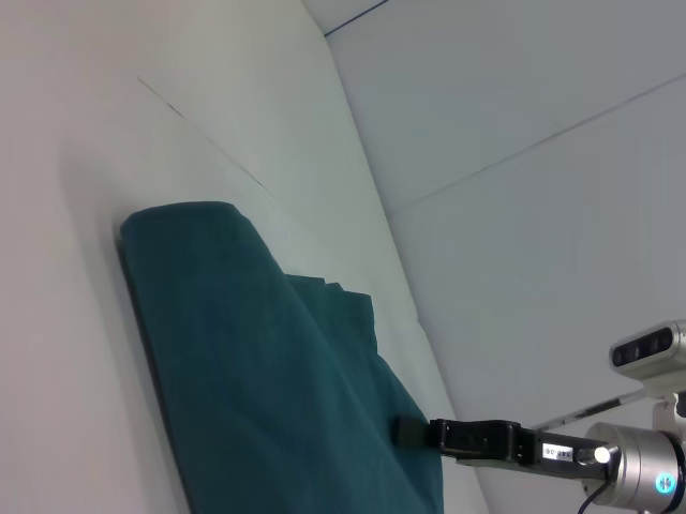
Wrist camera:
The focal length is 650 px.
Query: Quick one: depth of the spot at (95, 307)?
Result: About 28.3 cm.
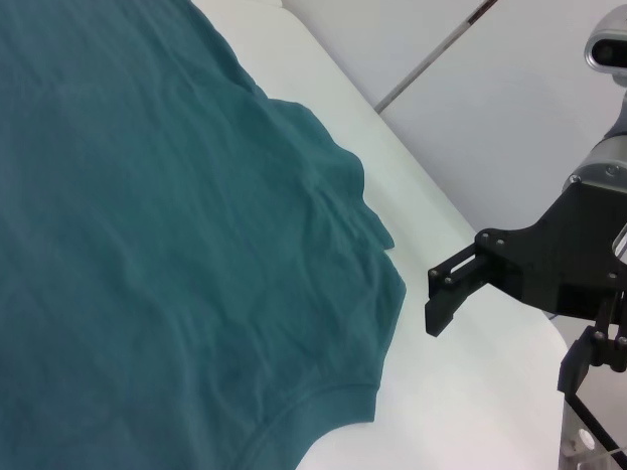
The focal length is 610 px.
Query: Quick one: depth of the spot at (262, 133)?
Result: About 51.7 cm.
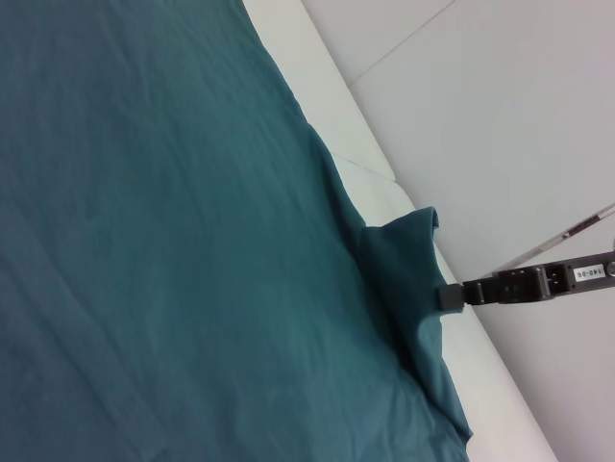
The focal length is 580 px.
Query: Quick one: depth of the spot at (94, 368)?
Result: About 24.9 cm.
